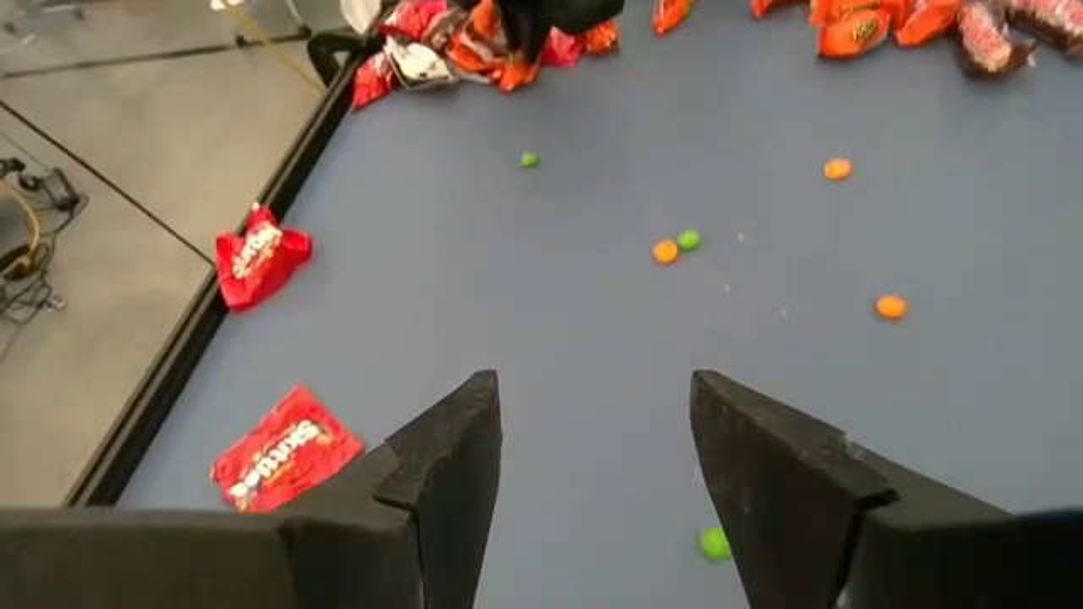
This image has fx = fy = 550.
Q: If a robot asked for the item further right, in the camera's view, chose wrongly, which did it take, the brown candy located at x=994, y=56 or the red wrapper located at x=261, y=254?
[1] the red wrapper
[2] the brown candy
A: 1
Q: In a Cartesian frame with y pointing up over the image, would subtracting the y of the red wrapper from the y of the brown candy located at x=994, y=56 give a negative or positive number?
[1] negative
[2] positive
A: 2
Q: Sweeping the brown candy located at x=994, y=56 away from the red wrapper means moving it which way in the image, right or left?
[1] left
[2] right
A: 2
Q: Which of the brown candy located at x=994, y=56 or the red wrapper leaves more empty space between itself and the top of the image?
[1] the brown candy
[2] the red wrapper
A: 2
